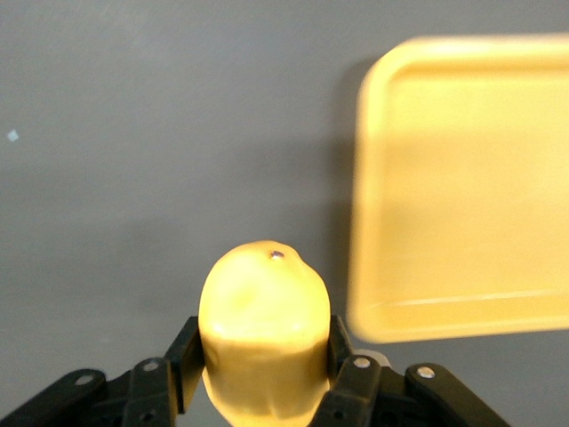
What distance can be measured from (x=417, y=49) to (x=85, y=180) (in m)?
0.278

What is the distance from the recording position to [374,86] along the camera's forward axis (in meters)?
0.247

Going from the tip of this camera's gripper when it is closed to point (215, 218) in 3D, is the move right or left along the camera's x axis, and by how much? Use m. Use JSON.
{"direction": "left", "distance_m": 0.053}

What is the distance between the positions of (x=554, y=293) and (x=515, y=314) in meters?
0.058

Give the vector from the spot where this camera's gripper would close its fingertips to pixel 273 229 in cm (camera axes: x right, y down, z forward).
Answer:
(-0.2, -5.1, 15.0)

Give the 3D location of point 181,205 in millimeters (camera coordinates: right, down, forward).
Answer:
(-92, -11, 299)

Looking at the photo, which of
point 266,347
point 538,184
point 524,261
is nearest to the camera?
point 266,347

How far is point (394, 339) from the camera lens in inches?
13.09

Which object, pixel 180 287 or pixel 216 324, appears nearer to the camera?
pixel 216 324

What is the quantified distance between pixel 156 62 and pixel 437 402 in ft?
0.895

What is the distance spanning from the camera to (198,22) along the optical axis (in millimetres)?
251

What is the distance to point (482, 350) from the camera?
1.273 feet

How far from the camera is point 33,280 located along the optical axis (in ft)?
1.028

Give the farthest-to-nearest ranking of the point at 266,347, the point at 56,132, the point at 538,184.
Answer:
the point at 538,184 → the point at 56,132 → the point at 266,347

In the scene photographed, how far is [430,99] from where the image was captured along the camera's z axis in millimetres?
280

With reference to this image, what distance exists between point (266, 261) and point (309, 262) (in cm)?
19.1

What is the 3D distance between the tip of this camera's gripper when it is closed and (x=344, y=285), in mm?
188

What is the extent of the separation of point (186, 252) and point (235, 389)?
0.191 metres

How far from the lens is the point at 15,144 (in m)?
0.270

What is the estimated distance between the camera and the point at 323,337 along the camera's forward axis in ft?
0.462

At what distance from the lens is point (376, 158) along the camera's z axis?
0.897 ft

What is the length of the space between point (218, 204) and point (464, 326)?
263mm

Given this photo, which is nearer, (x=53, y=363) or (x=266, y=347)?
(x=266, y=347)

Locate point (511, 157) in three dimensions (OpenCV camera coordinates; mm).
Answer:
(200, -54, 305)

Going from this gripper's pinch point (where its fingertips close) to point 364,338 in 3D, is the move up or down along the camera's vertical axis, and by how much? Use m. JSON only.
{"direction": "down", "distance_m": 0.067}

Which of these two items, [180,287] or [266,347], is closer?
[266,347]

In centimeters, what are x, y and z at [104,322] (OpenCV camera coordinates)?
(-17.9, 10.3, 33.5)
